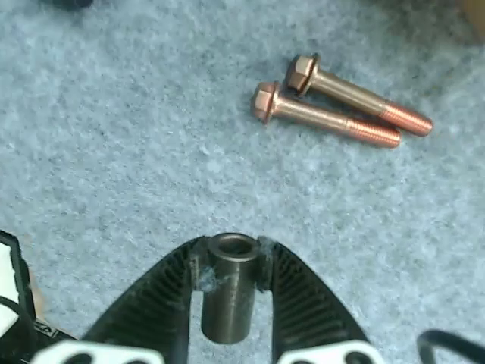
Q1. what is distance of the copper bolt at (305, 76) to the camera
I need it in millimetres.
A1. ~149 mm

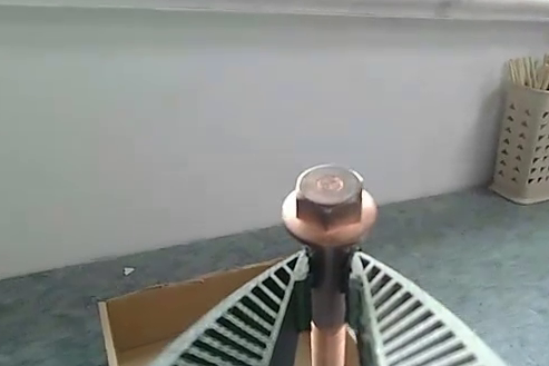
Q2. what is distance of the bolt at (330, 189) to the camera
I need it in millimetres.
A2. ~119 mm

